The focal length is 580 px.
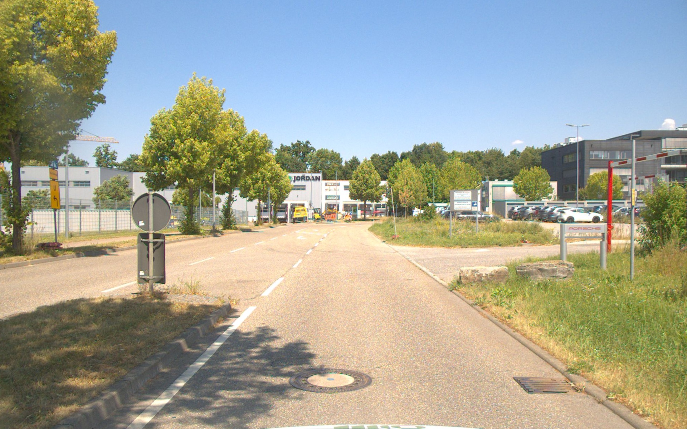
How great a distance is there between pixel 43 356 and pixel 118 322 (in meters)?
1.67

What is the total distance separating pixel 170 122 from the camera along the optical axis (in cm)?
3460

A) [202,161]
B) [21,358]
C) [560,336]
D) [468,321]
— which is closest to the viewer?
[21,358]

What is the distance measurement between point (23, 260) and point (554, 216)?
50861mm

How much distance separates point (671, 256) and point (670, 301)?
231 inches

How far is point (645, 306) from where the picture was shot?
754 cm

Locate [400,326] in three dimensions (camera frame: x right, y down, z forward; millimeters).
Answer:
(703, 1517, 7957)

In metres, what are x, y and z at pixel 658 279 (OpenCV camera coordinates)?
(5.85, 1.24, 10.93)

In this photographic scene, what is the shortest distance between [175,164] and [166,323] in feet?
85.9

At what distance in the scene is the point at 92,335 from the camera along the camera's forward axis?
20.7ft

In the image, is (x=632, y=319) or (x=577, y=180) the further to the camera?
(x=577, y=180)

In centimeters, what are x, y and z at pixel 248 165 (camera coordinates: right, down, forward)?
(-784, -336, 4499)

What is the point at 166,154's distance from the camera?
3293cm

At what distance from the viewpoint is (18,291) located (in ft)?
35.1

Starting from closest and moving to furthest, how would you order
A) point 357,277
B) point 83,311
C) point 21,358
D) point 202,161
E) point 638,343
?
point 21,358 → point 638,343 → point 83,311 → point 357,277 → point 202,161

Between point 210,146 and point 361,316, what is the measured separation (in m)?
27.6

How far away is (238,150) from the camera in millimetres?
42967

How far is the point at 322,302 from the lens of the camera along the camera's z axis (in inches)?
392

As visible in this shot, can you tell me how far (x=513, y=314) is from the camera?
8255mm

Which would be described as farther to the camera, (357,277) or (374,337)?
(357,277)

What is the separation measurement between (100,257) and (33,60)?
20.1 ft

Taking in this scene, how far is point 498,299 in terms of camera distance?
952cm

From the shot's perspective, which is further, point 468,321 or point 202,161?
point 202,161
